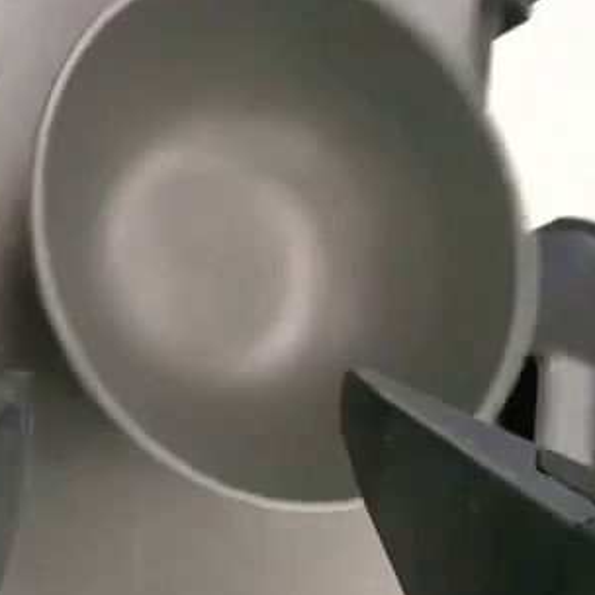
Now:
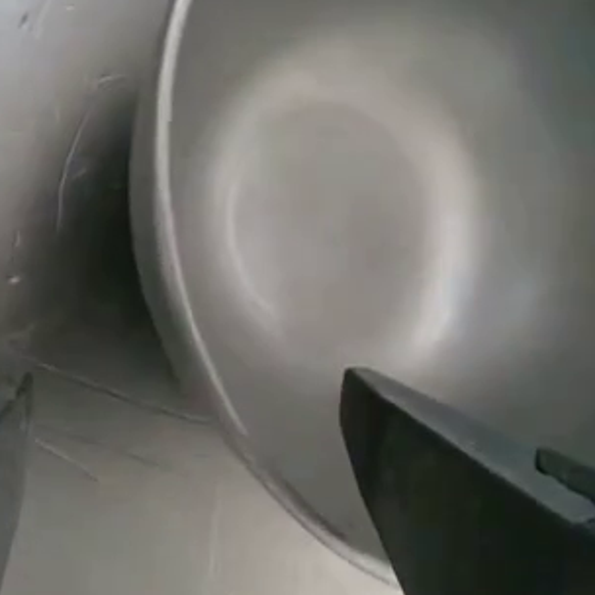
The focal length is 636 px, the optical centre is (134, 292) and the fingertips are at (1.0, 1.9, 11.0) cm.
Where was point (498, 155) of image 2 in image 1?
[323, 206]
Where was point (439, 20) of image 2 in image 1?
[263, 113]
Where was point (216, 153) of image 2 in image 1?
[106, 221]
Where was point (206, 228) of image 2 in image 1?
[99, 277]
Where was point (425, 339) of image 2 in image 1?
[282, 342]
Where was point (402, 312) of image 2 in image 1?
[264, 322]
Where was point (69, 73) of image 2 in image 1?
[0, 165]
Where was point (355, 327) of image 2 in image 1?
[229, 337]
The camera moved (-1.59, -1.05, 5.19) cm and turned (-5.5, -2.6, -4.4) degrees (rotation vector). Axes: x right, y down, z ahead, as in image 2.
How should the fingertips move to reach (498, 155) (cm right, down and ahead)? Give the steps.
In image 1: (323, 206)
Lens distortion: small
Without the rotation = (323, 206) rotated by (5.5, 2.6, 4.4) degrees = (367, 158)
Parallax in x = 367 − 498 = -131 px
Pixels from centre = 367 − 134 = 233 px
Depth = (focal length × move right − pixels from centre × move ahead) ÷ parallax = (636 × (-1.59) − 233 × 5.19) ÷ (-131) = (-1011.24 − 1209.27) ÷ (-131) = -2220.51 ÷ (-131) = 17.0 cm
Right of the camera = (x − centre x) × depth ÷ focal length = (498 − 134) × 17.0 ÷ 636 = 9.7 cm
Down from the camera = (y − centre y) × depth ÷ focal length = (155 − 292) × 17.0 ÷ 636 = -3.7 cm
From the fingertips = (right, down, depth) − fingertips = (9.7, -3.7, 17.0) − (1.0, 1.9, 11.0) = (8.7, -5.6, 6.0) cm
Is that point where the fingertips would close? no
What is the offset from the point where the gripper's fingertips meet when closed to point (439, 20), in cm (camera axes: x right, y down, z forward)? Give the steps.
In image 1: (263, 113)
Lens distortion: small
Without the rotation = (263, 113) rotated by (5.5, 2.6, 4.4) degrees = (314, 55)
Parallax in x = 314 − 439 = -125 px
Pixels from centre = 314 − 134 = 180 px
Depth = (focal length × move right − pixels from centre × move ahead) ÷ parallax = (636 × (-1.59) − 180 × 5.19) ÷ (-125) = (-1011.24 − 934.2) ÷ (-125) = -1945.44 ÷ (-125) = 15.6 cm
Right of the camera = (x − centre x) × depth ÷ focal length = (439 − 134) × 15.6 ÷ 636 = 7.5 cm
Down from the camera = (y − centre y) × depth ÷ focal length = (20 − 292) × 15.6 ÷ 636 = -6.7 cm
From the fingertips = (right, down, depth) − fingertips = (7.5, -6.7, 15.6) − (1.0, 1.9, 11.0) = (6.5, -8.6, 4.6) cm
Is that point where the fingertips would close? no
